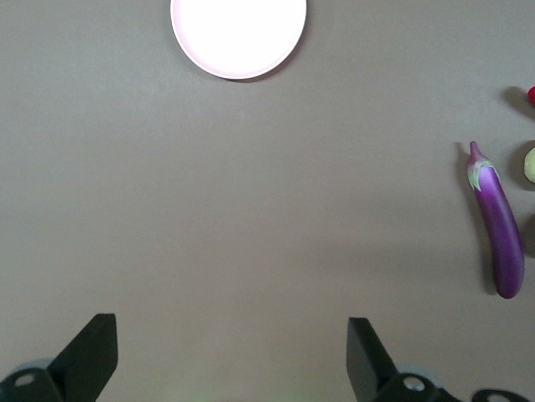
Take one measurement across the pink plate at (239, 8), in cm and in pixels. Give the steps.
Actual size ≈ 20.0 cm
Edges: (170, 12), (306, 12)
Size in pixels = 306 - 170 = 136 px
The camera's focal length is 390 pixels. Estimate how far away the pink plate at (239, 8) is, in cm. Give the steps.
Distance from the camera = focal length · actual size / size in pixels = 390 · 20.0 / 136 = 57.4 cm
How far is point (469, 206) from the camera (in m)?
0.61
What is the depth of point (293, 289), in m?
0.65
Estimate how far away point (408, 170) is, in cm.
61.0
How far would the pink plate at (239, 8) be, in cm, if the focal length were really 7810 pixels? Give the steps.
Distance from the camera = focal length · actual size / size in pixels = 7810 · 20.0 / 136 = 1148.5 cm
